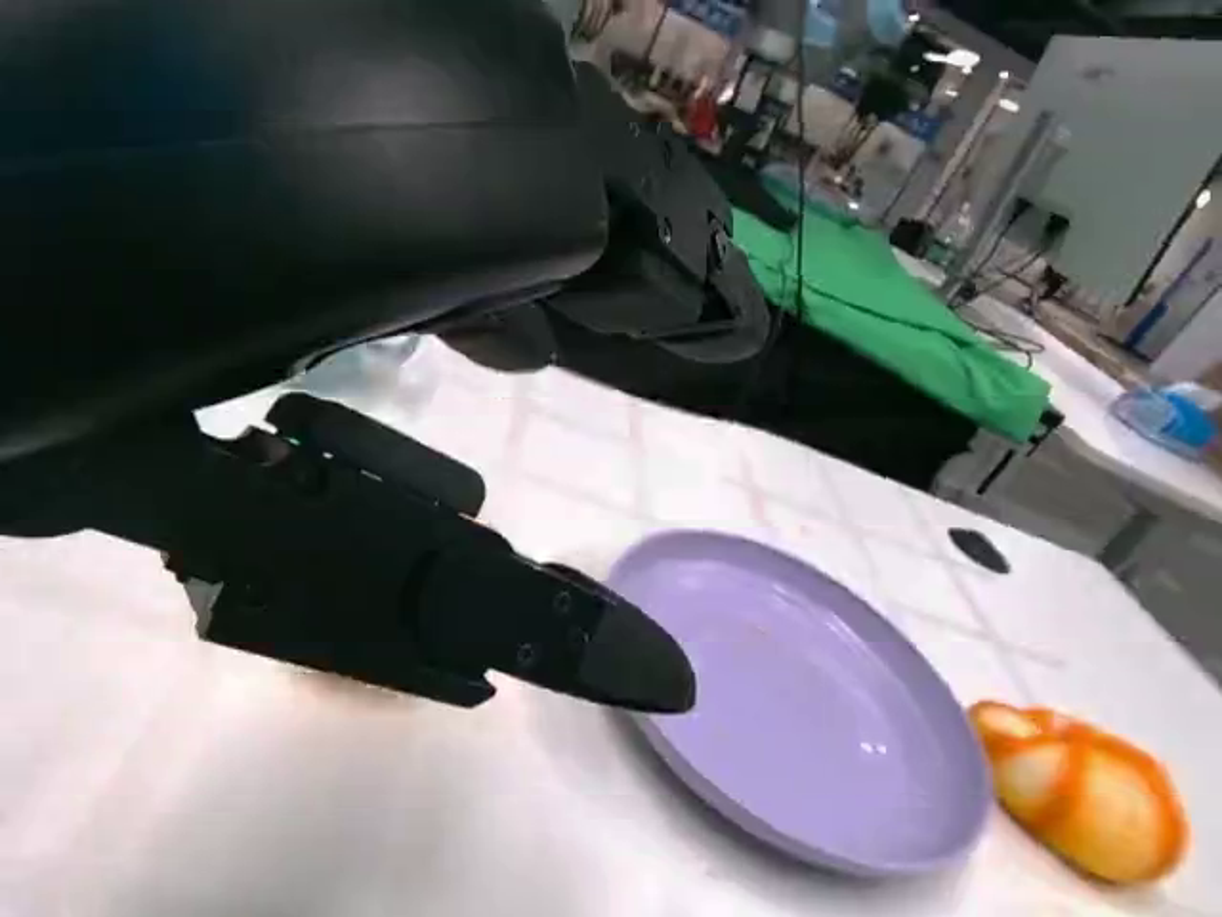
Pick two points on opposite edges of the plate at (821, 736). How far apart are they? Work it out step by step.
Real size ≈ 19.0 cm
Edges: (616, 561), (966, 854)
Size in the image = √((966 - 616)² + (854 - 561)²) = 456 px
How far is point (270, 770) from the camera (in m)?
0.24
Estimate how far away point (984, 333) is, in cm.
122.7
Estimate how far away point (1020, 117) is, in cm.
134.9
